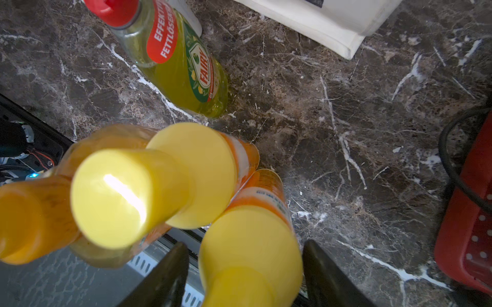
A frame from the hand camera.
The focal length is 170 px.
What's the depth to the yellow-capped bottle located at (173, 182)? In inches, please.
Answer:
approximately 2.3 inches
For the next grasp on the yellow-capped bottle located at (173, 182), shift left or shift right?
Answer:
left
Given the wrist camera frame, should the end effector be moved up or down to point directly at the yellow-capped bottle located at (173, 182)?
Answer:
up
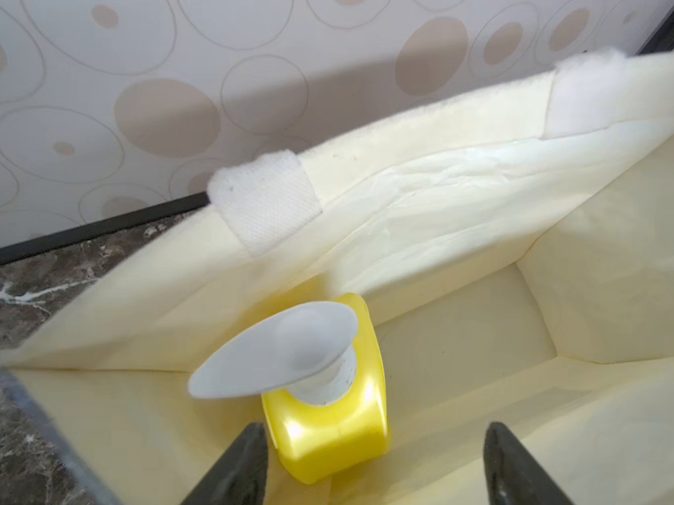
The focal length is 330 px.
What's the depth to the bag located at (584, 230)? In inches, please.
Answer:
approximately 11.6 inches
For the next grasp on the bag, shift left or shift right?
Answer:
right
